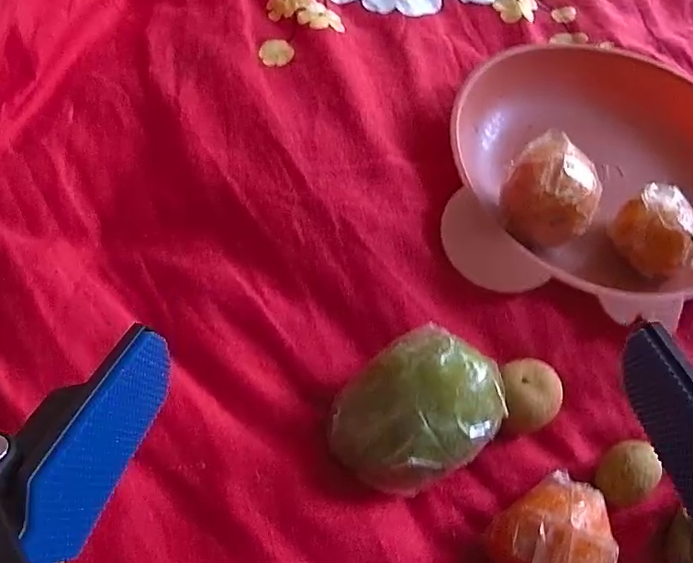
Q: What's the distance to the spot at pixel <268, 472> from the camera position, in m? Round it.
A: Its depth is about 0.17 m.
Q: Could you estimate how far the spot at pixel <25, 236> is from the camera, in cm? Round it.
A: Its depth is about 21 cm.
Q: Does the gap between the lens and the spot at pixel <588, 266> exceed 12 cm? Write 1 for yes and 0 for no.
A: 1
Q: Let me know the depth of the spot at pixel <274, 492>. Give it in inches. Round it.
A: The camera is 6 in from the spot at pixel <274, 492>.
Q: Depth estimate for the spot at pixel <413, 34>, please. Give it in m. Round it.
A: The spot at pixel <413, 34> sits about 0.27 m away.
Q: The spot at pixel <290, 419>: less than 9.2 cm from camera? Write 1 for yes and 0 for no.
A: 0
